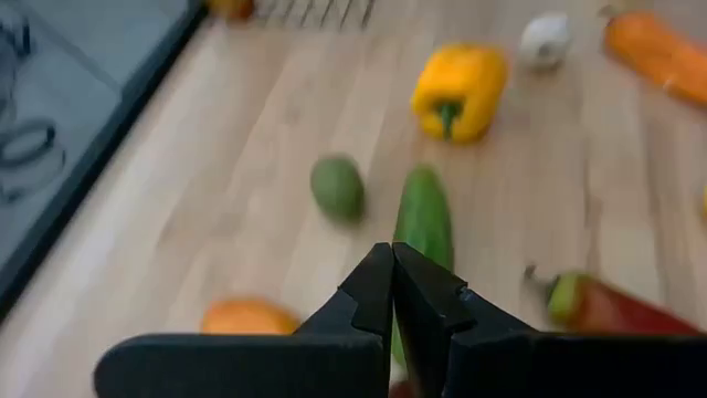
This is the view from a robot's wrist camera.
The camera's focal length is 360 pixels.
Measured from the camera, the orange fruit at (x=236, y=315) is 238 millimeters away.
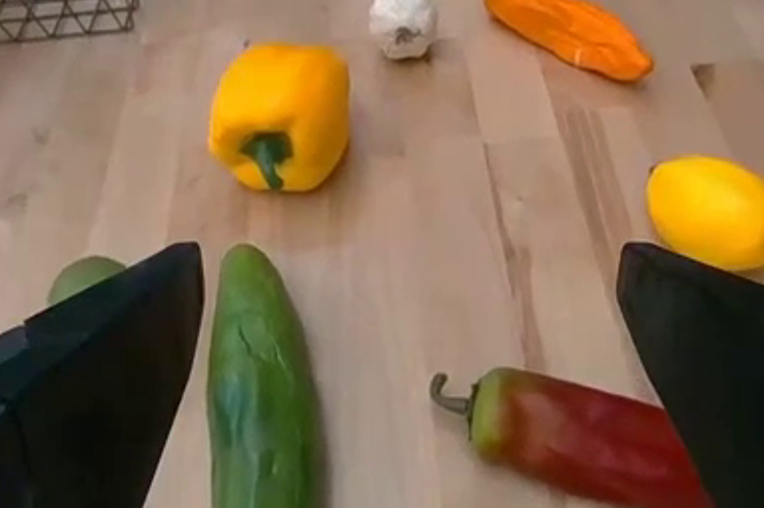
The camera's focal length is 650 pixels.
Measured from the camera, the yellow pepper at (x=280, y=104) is 332 millimeters away.
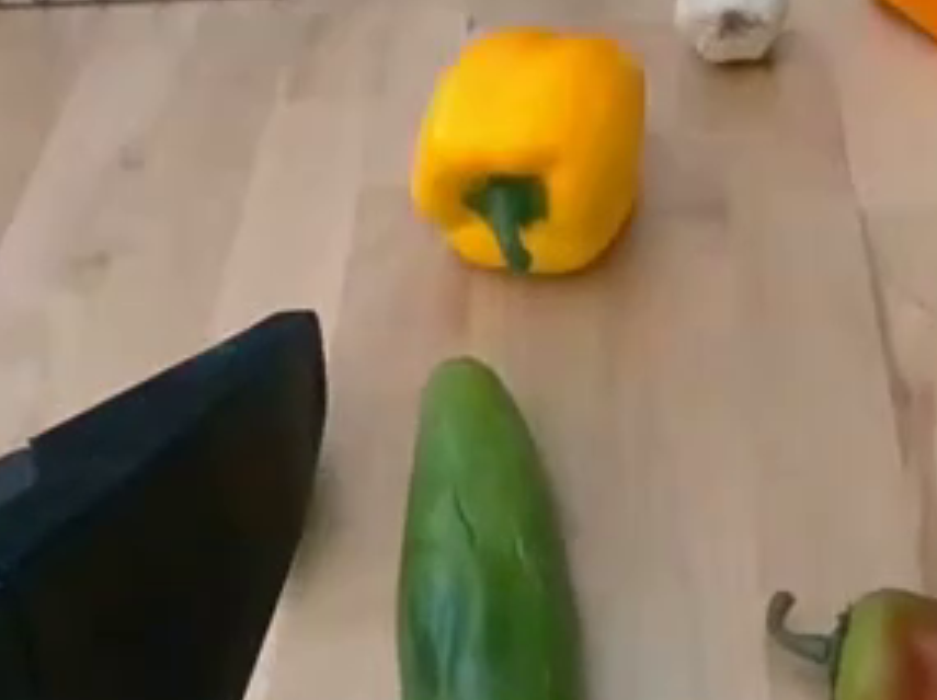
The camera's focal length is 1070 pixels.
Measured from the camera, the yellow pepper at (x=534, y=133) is 335 millimeters away.
